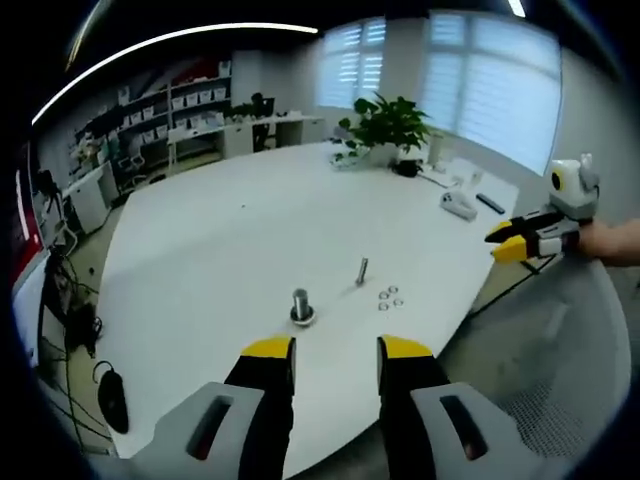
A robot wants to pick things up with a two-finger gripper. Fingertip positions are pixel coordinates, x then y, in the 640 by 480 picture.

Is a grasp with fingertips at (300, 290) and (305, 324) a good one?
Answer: Yes

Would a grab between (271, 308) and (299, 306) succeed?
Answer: No

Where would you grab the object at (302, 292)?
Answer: [[287, 308], [315, 306]]

